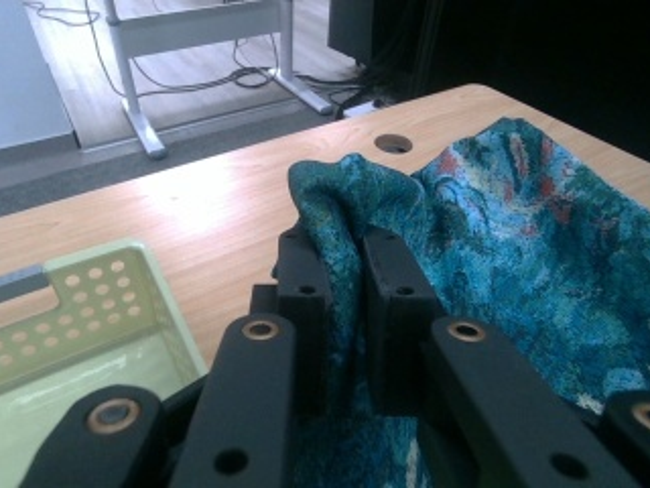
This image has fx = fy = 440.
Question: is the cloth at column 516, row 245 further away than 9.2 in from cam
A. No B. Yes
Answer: A. No

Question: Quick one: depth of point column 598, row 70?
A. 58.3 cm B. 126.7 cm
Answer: B. 126.7 cm

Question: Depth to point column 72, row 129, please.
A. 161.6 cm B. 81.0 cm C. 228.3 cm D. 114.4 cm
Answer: A. 161.6 cm

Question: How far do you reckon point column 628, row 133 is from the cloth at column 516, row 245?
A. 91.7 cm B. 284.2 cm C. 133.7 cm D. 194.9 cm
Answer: C. 133.7 cm

